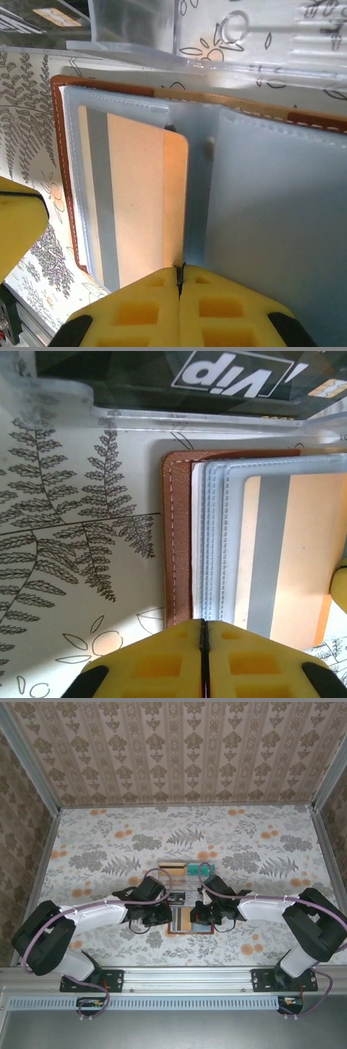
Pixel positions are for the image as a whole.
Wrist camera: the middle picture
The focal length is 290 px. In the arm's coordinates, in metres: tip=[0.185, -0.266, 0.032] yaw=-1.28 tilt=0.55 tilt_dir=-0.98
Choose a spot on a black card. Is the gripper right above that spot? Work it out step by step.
Black card: at (241, 370)
Spot straight below the gripper: (184, 611)
Offset right in the image ≈ 0.005 m
Offset up in the image ≈ 0.075 m
Image right, in the arm's axes = (cos(yaw), sin(yaw)) = (cos(-1.28), sin(-1.28)) = (0.287, -0.958)
Image up, in the arm's axes = (-sin(yaw), cos(yaw)) = (0.958, 0.287)
Move = offset right * image right + offset up * image up = 0.005 * (0.287, -0.958) + 0.075 * (0.958, 0.287) = (0.073, 0.017) m
New position = tip + move = (0.185, -0.266) + (0.073, 0.017) = (0.258, -0.249) m
Distance to move = sqrt(0.073^2 + 0.017^2) = 0.075 m
Lined up (within 0.02 m)? 0.075 >= 0.02, so no
